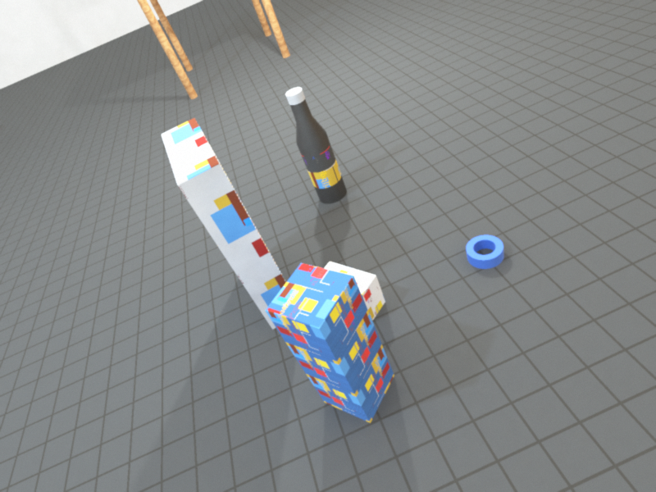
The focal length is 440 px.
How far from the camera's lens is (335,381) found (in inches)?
19.79

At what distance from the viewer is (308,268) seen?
48.3 centimetres

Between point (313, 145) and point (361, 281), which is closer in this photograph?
point (361, 281)

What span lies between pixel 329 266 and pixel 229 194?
0.202 meters

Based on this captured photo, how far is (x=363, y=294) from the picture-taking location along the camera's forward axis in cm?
62.2

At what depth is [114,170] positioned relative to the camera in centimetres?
139.3

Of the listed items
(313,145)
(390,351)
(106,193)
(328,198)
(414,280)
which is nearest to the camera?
(390,351)

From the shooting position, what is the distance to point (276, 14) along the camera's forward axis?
7.191 ft

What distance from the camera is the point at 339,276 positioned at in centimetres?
45.9

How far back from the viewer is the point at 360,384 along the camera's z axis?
50.7 cm

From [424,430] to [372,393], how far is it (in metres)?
0.072

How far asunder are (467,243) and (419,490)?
35.6 centimetres

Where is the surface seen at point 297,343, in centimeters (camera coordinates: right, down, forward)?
(-3.3, 10.5, 47.8)

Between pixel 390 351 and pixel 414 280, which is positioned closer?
pixel 390 351

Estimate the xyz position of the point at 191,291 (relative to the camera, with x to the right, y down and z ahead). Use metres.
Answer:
(-0.258, 0.086, 0.840)

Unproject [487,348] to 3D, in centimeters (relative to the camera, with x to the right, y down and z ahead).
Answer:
(20.4, 13.2, 56.9)

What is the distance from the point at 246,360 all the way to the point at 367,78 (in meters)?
0.938

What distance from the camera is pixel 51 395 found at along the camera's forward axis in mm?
755

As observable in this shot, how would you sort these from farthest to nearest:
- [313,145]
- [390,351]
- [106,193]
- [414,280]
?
1. [106,193]
2. [313,145]
3. [414,280]
4. [390,351]

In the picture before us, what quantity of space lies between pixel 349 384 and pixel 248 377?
0.731 ft

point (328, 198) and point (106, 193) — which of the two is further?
point (106, 193)

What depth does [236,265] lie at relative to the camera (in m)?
0.613

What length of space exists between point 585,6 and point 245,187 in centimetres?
102.9
